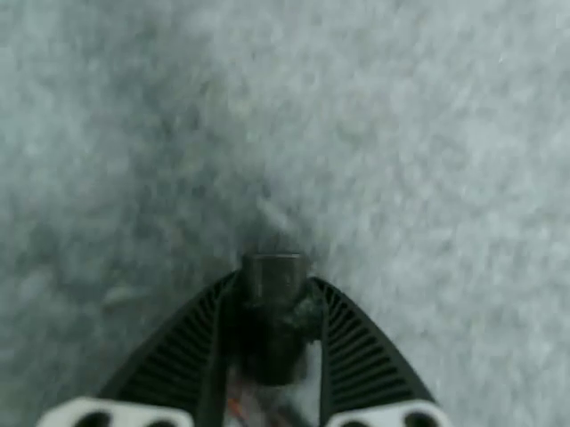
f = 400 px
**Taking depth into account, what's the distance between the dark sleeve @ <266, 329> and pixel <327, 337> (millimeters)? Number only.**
17

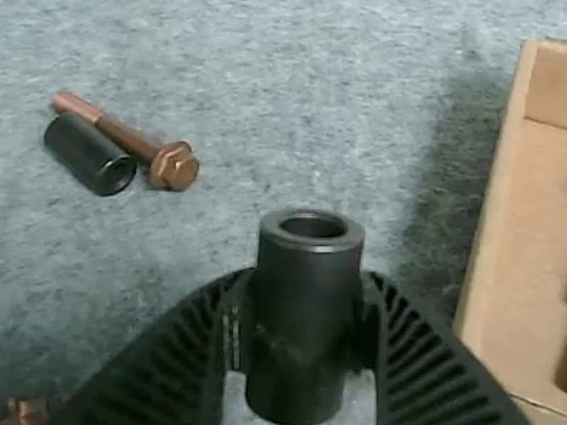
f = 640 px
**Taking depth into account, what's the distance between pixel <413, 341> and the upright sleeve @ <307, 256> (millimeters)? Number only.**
23

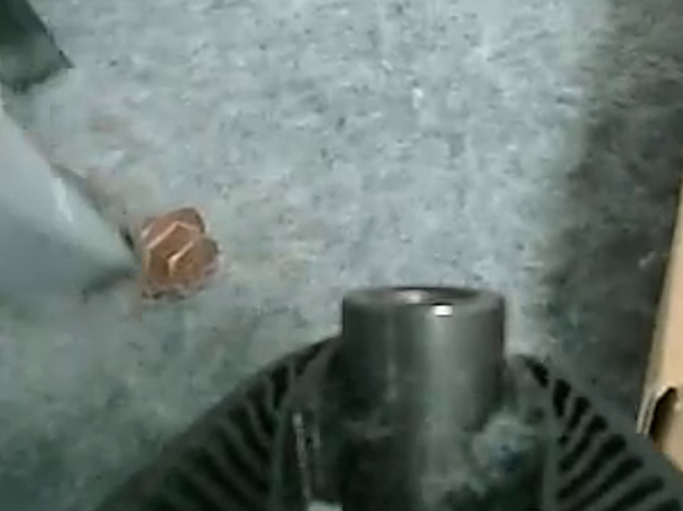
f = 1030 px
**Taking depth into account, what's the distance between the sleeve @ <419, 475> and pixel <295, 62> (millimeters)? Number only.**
162

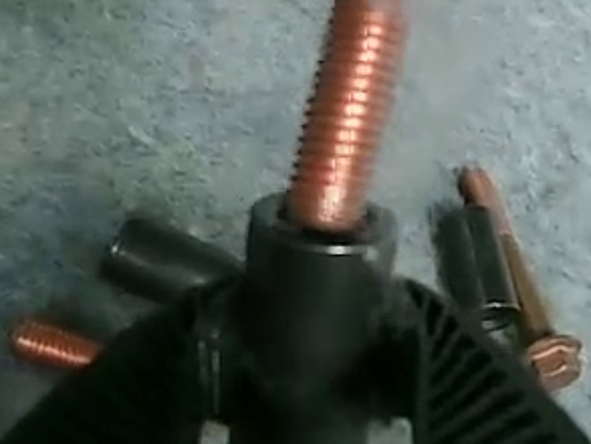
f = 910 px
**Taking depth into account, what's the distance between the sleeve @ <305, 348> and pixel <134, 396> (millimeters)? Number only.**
24

